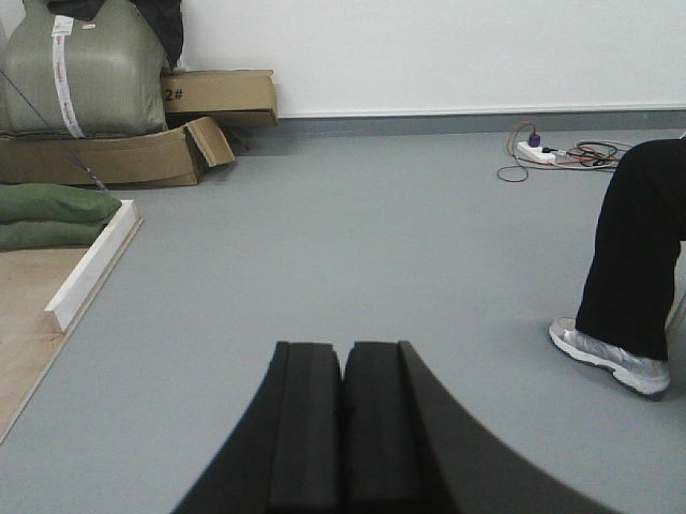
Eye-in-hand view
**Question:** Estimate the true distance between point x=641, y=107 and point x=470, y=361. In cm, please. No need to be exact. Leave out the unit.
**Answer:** 203

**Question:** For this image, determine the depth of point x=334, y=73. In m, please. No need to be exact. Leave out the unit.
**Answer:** 2.61

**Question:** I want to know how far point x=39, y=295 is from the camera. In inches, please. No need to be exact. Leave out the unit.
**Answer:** 64

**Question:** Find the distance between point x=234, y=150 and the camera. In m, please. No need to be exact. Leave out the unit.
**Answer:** 2.67

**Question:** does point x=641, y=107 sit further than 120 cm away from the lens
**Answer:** yes

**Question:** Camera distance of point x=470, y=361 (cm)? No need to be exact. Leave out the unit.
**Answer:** 138

